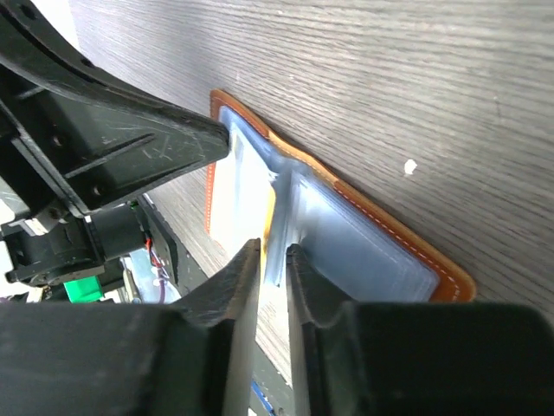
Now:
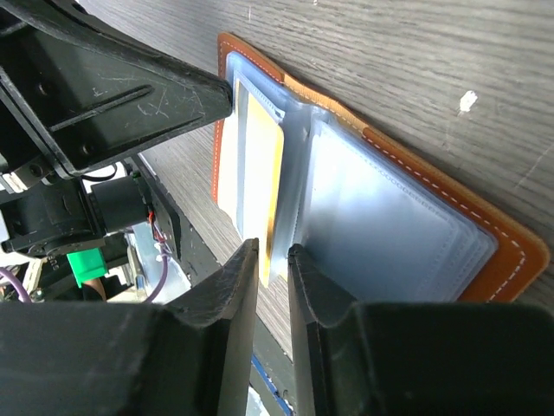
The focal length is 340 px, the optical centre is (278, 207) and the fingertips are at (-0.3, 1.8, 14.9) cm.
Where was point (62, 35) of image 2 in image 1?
[76, 97]
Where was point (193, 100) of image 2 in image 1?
[193, 144]
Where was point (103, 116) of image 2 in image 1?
[112, 161]
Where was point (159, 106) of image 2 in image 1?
[163, 150]
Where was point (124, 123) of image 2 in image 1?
[131, 166]
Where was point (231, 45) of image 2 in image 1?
[222, 100]
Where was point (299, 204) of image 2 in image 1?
[285, 240]
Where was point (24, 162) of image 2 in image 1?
[43, 206]
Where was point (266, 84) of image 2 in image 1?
[253, 138]
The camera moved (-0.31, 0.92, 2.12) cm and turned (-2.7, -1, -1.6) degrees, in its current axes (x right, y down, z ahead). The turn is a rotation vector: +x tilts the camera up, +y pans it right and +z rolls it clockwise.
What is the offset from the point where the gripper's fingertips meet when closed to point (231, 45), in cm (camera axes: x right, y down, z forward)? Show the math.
Same point in image 1: (222, 100)
Lens distortion: small
Without the rotation = (222, 100) rotated by (2.7, 1, 1.6) degrees = (230, 81)
Parallax in y = 81 - 45 = 36 px
Pixels from centre = 81 - 207 = -126 px
Depth = (focal length · move down - pixels from centre · move ahead) / parallax = (340 · 0.92 - (-126) · 2.12) / 36 = (312.8 - (-267.12)) / 36 = 579.92 / 36 = 16.1 cm
Right of the camera = (x - centre x) · depth / focal length = (231 - 278) · 16.1 / 340 = -2.2 cm
Down from the camera = (y - centre y) · depth / focal length = (45 - 207) · 16.1 / 340 = -7.7 cm
From the fingertips = (right, down, depth) - fingertips = (-2.2, -7.7, 16.1) - (-0.3, 1.8, 14.9) = (-1.9, -9.5, 1.2) cm
Between the fingers? no
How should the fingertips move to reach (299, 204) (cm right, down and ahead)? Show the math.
Same point in image 1: (285, 240)
Lens distortion: small
Without the rotation = (285, 240) rotated by (2.7, 1, 1.6) degrees = (290, 224)
Parallax in y = 224 - 204 = 20 px
Pixels from centre = 224 - 207 = 17 px
Depth = (focal length · move down - pixels from centre · move ahead) / parallax = (340 · 0.92 - 17 · 2.12) / 20 = (312.8 - 36.04) / 20 = 276.76 / 20 = 13.8 cm
Right of the camera = (x - centre x) · depth / focal length = (299 - 278) · 13.8 / 340 = 0.9 cm
Down from the camera = (y - centre y) · depth / focal length = (204 - 207) · 13.8 / 340 = -0.1 cm
From the fingertips = (right, down, depth) - fingertips = (0.9, -0.1, 13.8) - (-0.3, 1.8, 14.9) = (1.2, -1.9, -1.1) cm
Between the fingers? no
